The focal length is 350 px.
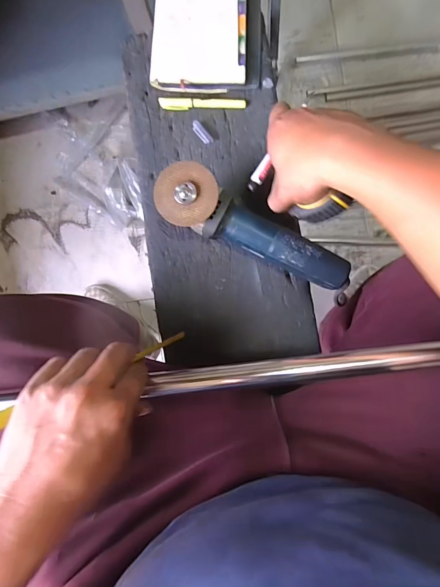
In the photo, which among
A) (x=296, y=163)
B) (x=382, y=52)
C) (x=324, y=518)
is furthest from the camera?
(x=382, y=52)

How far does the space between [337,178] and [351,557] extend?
283 mm

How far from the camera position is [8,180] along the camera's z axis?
3.323 ft

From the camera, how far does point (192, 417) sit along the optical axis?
38.6 cm

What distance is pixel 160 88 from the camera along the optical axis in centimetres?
56.4

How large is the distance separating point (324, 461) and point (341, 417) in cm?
4.9

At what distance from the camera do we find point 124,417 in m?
0.261

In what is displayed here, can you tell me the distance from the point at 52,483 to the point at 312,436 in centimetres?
25.8

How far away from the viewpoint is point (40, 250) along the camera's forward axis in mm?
1001

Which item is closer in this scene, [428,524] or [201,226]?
[428,524]

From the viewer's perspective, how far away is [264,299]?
21.85 inches

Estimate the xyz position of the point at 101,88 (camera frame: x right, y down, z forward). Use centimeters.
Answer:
(-28.4, -49.2, 83.7)

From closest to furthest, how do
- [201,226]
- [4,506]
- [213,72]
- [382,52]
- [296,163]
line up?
[4,506]
[296,163]
[201,226]
[213,72]
[382,52]

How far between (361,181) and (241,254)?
0.298 m

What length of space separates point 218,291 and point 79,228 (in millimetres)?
617

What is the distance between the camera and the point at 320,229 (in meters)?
0.961

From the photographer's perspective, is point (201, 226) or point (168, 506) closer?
point (168, 506)

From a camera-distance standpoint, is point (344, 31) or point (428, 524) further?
point (344, 31)

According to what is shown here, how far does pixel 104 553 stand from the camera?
0.334m

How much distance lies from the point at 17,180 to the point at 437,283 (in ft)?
3.611

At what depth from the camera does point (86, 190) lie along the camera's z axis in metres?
0.992

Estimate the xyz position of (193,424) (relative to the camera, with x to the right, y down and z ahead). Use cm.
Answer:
(-2.9, 14.3, 38.3)

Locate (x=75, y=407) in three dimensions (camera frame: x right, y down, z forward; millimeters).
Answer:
(-104, 82, 251)
